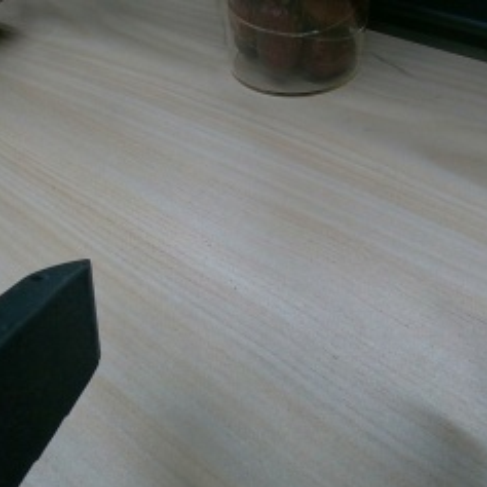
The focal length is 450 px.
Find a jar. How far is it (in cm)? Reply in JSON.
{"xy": [296, 38], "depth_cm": 18.7}
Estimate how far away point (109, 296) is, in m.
0.138
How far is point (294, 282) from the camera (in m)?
0.138
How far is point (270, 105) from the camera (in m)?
0.199
